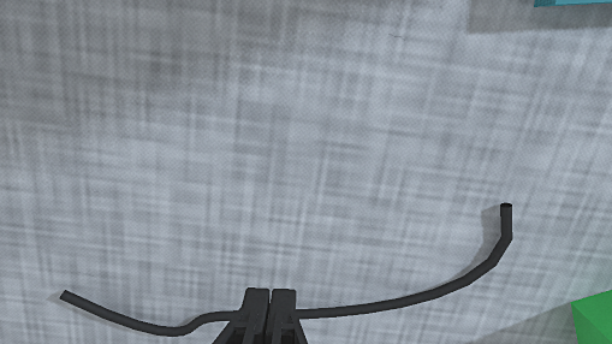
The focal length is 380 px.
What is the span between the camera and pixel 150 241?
21.3cm

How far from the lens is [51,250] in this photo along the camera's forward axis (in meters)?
0.214

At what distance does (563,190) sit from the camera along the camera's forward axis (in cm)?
20.7

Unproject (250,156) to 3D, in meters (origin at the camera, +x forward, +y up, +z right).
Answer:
(0.198, 0.008, -0.029)

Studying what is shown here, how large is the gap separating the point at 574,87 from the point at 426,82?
72 mm

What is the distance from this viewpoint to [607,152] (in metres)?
0.200

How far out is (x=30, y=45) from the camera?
0.582ft

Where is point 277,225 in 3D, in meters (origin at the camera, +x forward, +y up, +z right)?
(0.211, -0.030, -0.016)

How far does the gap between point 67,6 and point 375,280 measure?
210 millimetres

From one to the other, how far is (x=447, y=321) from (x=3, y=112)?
272mm

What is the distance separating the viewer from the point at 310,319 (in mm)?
233

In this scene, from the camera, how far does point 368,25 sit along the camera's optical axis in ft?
0.583

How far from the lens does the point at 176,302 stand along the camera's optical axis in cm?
22.7

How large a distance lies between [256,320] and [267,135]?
4.16 inches

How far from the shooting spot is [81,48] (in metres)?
0.178

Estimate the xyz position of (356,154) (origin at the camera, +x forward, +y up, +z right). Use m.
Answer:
(0.198, 0.009, 0.026)
